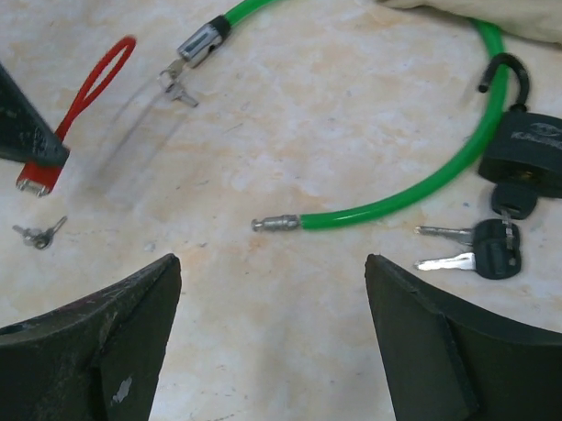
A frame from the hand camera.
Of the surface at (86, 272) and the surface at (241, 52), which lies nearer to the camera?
the surface at (86, 272)
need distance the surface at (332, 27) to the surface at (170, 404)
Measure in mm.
approximately 344 mm
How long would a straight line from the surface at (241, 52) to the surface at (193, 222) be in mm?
approximately 180 mm
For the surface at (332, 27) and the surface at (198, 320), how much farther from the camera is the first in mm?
approximately 99 mm
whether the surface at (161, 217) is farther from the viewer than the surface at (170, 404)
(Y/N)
Y
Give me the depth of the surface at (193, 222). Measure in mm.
approximately 279 mm
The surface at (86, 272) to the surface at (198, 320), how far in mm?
approximately 102 mm
